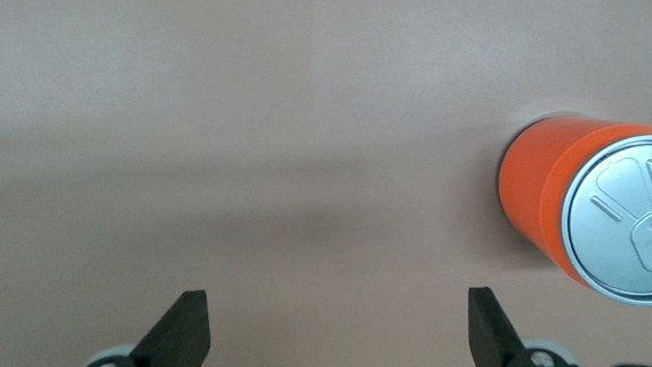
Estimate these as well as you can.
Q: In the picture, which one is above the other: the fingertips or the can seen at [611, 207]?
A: The can seen at [611, 207] appears above the fingertips in the picture.
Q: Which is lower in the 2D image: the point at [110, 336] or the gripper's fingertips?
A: The point at [110, 336] is lower in the 2D image.
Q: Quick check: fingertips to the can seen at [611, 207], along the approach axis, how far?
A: The approach-axis offset between the TCP and the can seen at [611, 207] is 0.249 meters.
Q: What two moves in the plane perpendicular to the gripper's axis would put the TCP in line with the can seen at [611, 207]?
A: In the tool frame, pointing the fingers straight at the can seen at [611, 207] calls for a shift of 0.245 meters right and 0.039 meters down.
